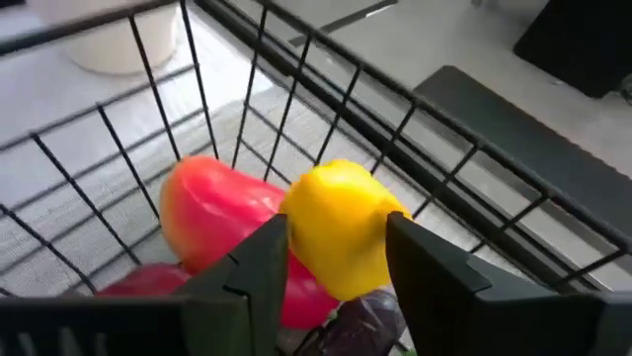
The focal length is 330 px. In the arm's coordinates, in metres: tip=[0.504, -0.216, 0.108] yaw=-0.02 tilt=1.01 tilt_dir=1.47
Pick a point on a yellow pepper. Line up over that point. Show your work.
Yellow pepper: pixel (336, 237)
Spot straight below the gripper: (345, 232)
Error right in the picture ≈ -0.003 m
Error up in the picture ≈ -0.002 m
Picture right, in the arm's axes = (cos(yaw), sin(yaw)) = (cos(-0.02), sin(-0.02)) = (1.000, -0.020)
Picture up, in the arm's axes = (-sin(yaw), cos(yaw)) = (0.020, 1.000)
Move = error right · picture right + error up · picture up = -0.003 · (1.000, -0.020) + (-0.002) · (0.020, 1.000) = (-0.003, -0.002) m
Target = tip + move = (0.504, -0.216) + (-0.003, -0.002) = (0.501, -0.218) m
Length of the move = √((-0.003)² + (-0.002)²) = 0.004 m
Lined up before moving (within 0.02 m)? 0.004 < 0.02, so yes
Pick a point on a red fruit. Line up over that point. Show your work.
Red fruit: pixel (213, 218)
Spot straight below the gripper: (345, 232)
Error right in the picture ≈ -0.051 m
Error up in the picture ≈ 0.023 m
Picture right, in the arm's axes = (cos(yaw), sin(yaw)) = (cos(-0.02), sin(-0.02)) = (1.000, -0.020)
Picture up, in the arm's axes = (-sin(yaw), cos(yaw)) = (0.020, 1.000)
Move = error right · picture right + error up · picture up = -0.051 · (1.000, -0.020) + 0.023 · (0.020, 1.000) = (-0.051, 0.024) m
Target = tip + move = (0.504, -0.216) + (-0.051, 0.024) = (0.453, -0.192) m
Length of the move = √((-0.051)² + 0.024²) = 0.056 m
Lined up before moving (within 0.02 m)? 0.056 ≥ 0.02, so no
